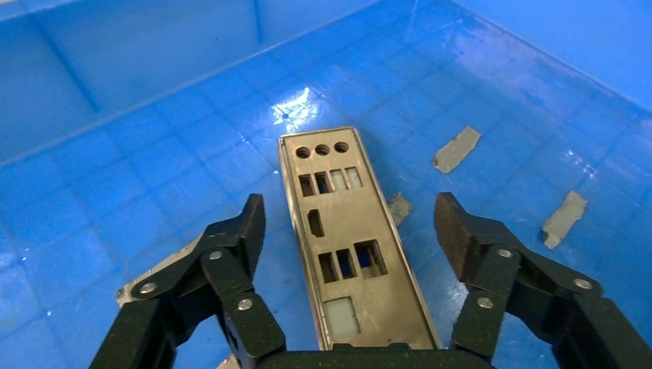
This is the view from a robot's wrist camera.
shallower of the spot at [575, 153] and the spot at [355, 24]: the spot at [575, 153]
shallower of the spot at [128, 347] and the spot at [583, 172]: the spot at [128, 347]
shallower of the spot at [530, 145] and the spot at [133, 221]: the spot at [133, 221]
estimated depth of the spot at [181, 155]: 25.1 cm
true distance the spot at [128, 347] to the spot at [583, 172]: 32.0 cm
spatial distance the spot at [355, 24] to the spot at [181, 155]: 22.9 cm
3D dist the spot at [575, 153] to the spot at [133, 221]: 34.5 cm
